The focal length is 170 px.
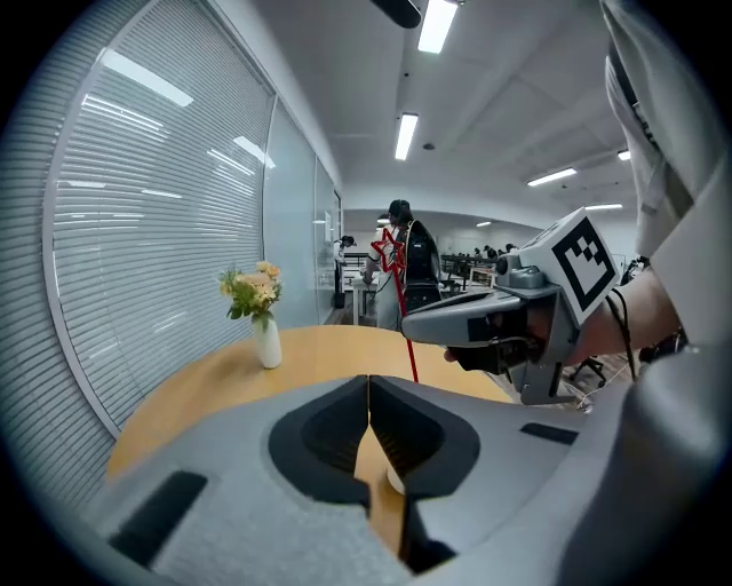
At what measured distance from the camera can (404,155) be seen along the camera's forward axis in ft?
7.92

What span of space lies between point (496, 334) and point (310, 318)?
6.735ft

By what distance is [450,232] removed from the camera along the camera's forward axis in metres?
4.14

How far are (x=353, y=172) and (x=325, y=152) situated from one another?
1363 mm

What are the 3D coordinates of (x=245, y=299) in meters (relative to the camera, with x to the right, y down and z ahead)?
(-0.300, 0.017, 0.375)

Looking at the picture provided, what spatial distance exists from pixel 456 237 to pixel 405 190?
6.265ft

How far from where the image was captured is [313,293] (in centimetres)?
209.3

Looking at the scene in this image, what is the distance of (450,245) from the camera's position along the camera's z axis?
168.29 inches

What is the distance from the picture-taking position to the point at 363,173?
326.0cm

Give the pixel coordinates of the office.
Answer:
[405,256]

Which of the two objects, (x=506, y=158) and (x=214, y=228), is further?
(x=506, y=158)

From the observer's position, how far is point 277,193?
112.2 centimetres

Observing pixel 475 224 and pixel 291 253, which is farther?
pixel 475 224

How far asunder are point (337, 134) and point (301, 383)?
3.40m

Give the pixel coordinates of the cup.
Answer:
(396, 478)

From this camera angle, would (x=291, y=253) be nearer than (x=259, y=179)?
No

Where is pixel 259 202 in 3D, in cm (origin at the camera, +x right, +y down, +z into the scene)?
(-68.9, -57.9, 92.5)

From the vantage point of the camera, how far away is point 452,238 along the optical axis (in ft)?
13.77

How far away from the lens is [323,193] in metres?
2.25
